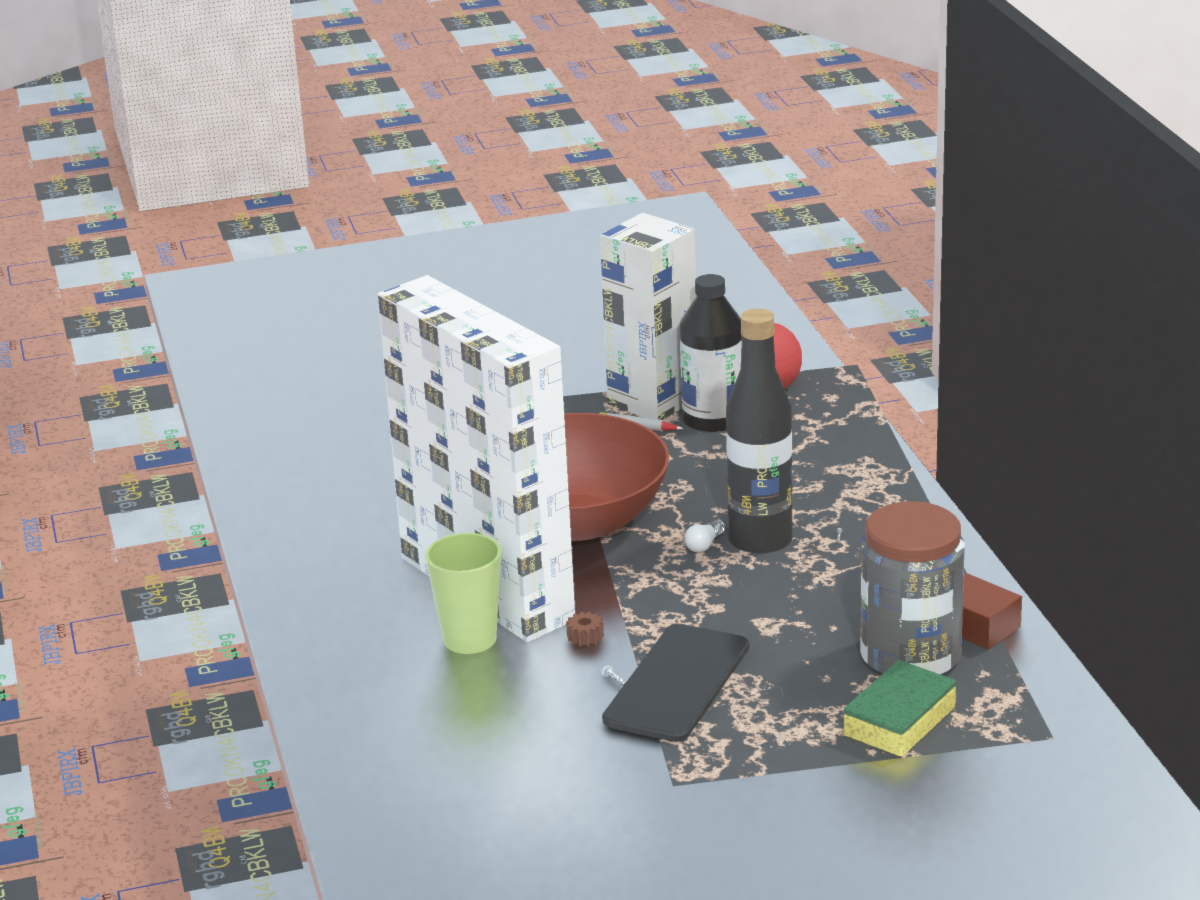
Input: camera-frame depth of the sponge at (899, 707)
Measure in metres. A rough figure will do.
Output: 2.1 m
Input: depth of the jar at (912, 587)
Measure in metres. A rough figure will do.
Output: 2.2 m
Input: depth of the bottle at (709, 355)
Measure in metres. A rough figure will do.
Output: 2.6 m
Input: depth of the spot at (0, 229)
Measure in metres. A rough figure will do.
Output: 5.1 m
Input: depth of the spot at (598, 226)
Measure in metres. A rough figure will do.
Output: 3.1 m
